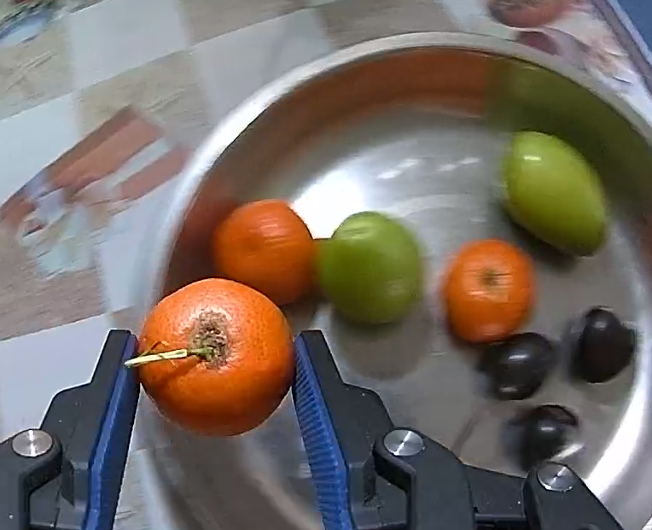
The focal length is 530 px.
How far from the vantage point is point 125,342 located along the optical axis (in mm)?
105

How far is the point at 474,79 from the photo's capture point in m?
0.206

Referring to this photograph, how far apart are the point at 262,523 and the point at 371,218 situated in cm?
11.3

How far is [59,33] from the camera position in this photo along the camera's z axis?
24.8 cm

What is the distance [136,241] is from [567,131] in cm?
19.4

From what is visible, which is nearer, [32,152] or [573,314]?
[573,314]

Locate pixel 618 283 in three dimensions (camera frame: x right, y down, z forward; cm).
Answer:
(12.6, 1.1, 19.9)

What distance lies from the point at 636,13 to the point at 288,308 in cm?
25.2

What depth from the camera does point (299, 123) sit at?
0.205 meters

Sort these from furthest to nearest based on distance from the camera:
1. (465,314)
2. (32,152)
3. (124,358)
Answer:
1. (32,152)
2. (465,314)
3. (124,358)

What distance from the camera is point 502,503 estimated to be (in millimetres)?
77

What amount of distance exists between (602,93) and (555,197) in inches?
2.14

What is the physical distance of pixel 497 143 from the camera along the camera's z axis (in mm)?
217

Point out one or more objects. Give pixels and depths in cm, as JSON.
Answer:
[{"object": "stemmed orange tangerine", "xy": [217, 356], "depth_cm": 10.4}]

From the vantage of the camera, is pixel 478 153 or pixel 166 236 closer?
pixel 166 236

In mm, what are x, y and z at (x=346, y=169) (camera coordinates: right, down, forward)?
(9, -40, 217)

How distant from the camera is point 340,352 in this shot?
0.201 meters

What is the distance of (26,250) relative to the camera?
0.712 ft
